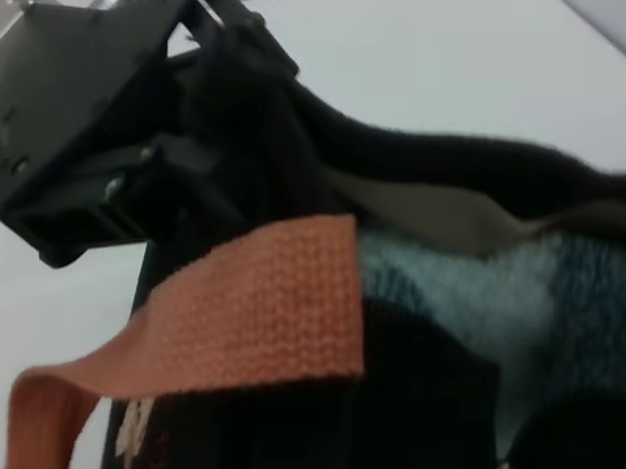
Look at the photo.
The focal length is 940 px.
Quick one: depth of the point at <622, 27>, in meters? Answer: 0.678 meters.
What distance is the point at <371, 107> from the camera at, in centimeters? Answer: 66.7 centimeters.
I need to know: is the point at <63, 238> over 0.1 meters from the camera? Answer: Yes.
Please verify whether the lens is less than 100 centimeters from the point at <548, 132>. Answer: Yes.
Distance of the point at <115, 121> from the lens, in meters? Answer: 0.213 meters.
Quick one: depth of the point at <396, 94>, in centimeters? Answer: 67.6 centimeters.
